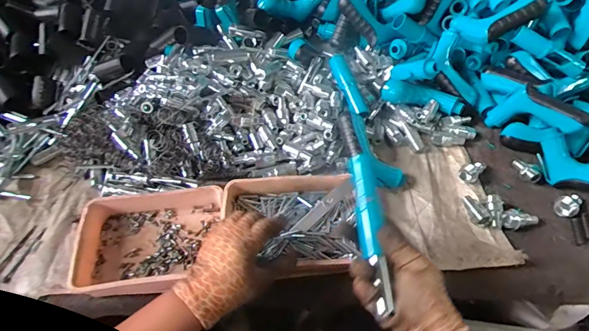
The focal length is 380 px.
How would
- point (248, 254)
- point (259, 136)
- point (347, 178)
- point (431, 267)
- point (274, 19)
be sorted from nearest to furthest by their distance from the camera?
point (431, 267) → point (248, 254) → point (347, 178) → point (259, 136) → point (274, 19)

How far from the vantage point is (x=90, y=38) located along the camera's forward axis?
0.712 meters

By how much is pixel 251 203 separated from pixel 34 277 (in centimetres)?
31.5

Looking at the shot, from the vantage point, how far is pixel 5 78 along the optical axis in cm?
67.9

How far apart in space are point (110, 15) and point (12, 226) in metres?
0.408

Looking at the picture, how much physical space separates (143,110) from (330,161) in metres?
0.308

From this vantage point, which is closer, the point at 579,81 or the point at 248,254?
the point at 248,254

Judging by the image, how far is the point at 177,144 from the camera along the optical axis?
0.599m

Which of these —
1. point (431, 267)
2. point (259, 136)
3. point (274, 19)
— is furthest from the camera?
point (274, 19)

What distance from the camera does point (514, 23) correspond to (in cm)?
62.5

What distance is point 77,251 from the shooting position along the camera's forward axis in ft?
1.653

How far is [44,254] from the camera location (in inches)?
21.67

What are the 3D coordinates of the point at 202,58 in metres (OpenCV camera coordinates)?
(-0.160, -0.188, 0.668)

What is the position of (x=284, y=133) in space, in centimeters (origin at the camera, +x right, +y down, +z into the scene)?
(-1.7, -5.3, 63.7)

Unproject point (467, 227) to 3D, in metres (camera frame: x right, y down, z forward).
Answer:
(0.251, 0.091, 0.556)

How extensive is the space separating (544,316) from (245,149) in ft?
2.241

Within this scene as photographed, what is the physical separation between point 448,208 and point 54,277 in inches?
22.47

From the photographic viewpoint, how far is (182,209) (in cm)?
58.5

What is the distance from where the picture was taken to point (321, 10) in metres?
0.758

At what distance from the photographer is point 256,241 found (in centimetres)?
44.1

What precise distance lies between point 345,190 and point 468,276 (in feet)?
0.675

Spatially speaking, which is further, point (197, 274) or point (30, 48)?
point (30, 48)

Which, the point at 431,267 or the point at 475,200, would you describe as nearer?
the point at 431,267
